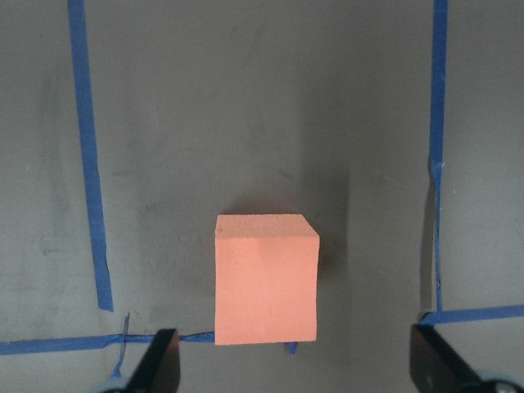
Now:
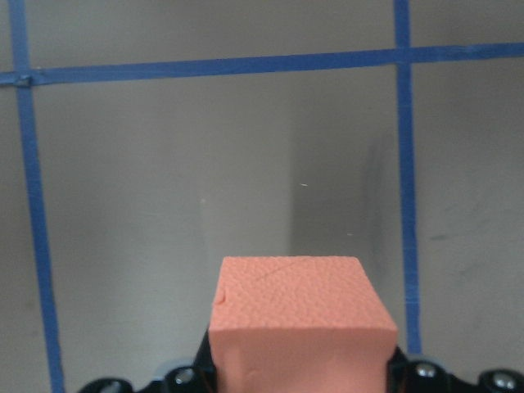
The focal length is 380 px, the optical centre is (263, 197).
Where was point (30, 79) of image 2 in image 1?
out of view
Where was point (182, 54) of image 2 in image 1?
out of view
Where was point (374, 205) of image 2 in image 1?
[52, 137]
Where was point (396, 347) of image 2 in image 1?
on the gripper
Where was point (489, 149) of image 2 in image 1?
[169, 86]
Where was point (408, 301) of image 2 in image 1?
[94, 236]
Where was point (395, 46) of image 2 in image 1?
out of view
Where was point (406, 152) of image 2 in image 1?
[82, 84]
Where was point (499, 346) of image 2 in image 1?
[189, 282]
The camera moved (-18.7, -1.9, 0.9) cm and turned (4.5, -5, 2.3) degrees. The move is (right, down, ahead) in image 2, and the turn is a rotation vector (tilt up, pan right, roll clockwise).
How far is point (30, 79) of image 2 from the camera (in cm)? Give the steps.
Match in image 1: out of view, so can't triangulate
Depth by eye ≈ 23.9 cm
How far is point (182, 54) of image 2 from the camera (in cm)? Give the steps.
Match in image 1: out of view, so can't triangulate
Depth by eye ≈ 23.8 cm
